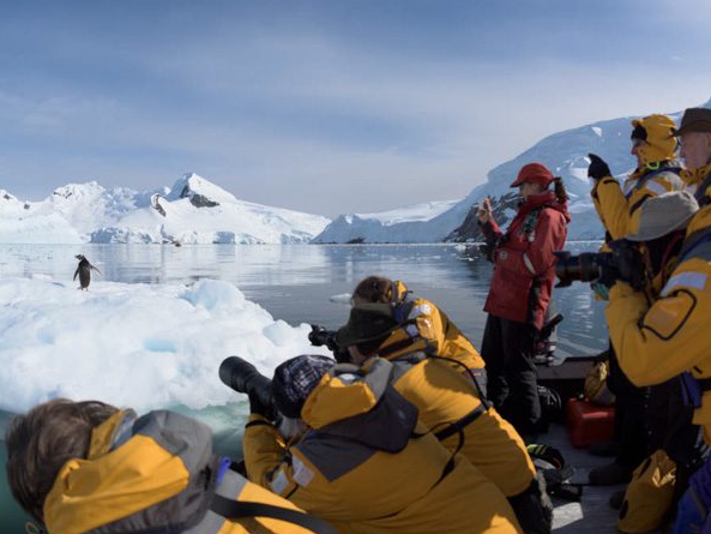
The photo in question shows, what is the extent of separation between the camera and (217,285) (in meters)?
11.0

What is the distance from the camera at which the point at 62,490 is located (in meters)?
1.03

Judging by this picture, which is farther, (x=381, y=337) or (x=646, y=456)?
(x=646, y=456)

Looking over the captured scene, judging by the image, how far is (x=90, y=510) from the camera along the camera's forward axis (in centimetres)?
100

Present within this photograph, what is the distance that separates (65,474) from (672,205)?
80.2 inches

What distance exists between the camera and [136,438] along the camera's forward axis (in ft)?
3.46

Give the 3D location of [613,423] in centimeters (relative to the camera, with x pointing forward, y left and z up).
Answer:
(412, -186, -113)

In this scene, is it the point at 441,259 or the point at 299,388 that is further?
the point at 441,259

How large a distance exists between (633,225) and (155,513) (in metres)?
2.30

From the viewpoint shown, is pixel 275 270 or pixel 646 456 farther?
pixel 275 270

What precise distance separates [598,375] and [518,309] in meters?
1.08

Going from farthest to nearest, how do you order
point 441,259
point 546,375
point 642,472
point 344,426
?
point 441,259
point 546,375
point 642,472
point 344,426

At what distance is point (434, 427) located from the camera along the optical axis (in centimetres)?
240

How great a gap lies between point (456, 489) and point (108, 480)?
1316mm

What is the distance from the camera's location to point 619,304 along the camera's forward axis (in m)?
2.05

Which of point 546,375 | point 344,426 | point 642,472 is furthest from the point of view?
point 546,375

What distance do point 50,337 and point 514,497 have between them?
6026 mm

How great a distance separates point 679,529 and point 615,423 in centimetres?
183

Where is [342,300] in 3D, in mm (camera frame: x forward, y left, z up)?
(17408, 428, -1056)

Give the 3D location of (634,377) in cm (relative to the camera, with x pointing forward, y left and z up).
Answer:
(187, -91, -36)

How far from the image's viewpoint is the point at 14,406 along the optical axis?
570 centimetres

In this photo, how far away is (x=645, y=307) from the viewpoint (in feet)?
6.57

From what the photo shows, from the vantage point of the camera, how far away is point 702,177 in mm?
2541
